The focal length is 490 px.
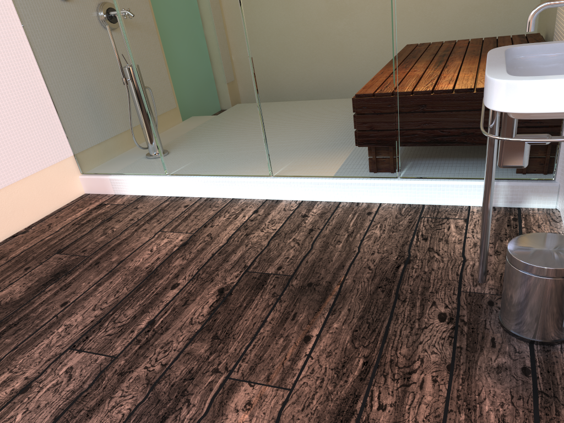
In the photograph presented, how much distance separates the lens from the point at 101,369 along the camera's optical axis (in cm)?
163

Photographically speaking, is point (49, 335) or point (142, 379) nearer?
point (142, 379)

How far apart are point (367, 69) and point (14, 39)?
6.44 feet

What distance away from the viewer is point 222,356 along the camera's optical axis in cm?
161

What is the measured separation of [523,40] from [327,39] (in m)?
0.81

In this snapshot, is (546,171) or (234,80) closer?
(546,171)

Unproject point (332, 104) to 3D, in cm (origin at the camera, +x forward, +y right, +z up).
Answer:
(235, 25, 61)

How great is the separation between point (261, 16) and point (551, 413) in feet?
6.39

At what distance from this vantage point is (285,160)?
2.60 m

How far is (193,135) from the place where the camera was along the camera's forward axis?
2721 mm

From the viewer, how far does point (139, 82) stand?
2.68m

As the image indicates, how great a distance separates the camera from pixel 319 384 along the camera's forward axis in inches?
56.9

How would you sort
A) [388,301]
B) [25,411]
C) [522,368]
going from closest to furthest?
[522,368], [25,411], [388,301]

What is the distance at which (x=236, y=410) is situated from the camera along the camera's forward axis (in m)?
1.40

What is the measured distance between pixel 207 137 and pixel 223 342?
54.4 inches

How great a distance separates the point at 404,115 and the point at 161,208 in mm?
1445

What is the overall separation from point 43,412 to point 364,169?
174 cm

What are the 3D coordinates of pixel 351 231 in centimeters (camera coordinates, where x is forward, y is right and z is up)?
(227, 32, 0)

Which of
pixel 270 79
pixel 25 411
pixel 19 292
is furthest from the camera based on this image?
pixel 270 79

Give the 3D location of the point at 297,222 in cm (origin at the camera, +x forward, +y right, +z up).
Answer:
(242, 8, 4)

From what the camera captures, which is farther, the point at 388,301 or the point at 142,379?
the point at 388,301

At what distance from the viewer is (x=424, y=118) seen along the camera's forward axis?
223cm

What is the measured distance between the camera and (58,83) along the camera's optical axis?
2867mm
